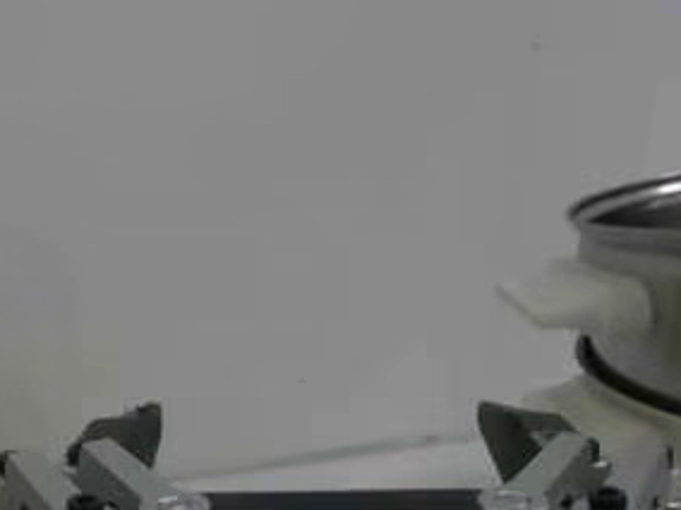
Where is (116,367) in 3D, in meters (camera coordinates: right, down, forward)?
(-0.197, 0.098, 0.680)

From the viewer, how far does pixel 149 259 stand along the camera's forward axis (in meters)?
0.665

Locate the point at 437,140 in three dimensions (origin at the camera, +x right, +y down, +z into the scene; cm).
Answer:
(7.9, -9.6, 66.1)

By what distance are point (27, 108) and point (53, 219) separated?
0.095m

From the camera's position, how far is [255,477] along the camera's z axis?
26.62 inches

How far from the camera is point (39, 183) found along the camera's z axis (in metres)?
0.650

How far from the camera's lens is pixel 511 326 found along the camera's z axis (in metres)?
0.690

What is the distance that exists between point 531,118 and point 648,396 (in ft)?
1.239

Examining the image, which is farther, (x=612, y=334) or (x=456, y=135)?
(x=456, y=135)

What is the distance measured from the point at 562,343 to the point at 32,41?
516 mm

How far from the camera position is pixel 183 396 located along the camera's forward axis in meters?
0.687

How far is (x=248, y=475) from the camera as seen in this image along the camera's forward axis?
26.67 inches

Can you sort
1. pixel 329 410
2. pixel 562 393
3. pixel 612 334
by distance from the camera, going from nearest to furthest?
pixel 612 334, pixel 562 393, pixel 329 410

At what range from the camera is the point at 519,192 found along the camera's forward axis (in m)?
0.671

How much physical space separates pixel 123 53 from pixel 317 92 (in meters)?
0.164

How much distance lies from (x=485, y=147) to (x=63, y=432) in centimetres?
44.3

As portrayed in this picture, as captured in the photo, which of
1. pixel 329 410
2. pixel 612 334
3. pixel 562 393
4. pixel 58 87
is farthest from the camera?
pixel 329 410

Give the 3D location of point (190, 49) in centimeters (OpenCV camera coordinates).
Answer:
(-12.4, -17.0, 63.9)

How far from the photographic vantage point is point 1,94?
637 millimetres

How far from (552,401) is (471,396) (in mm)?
325

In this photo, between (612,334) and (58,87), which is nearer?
(612,334)

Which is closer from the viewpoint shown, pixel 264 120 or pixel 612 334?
pixel 612 334

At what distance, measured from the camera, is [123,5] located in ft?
2.069
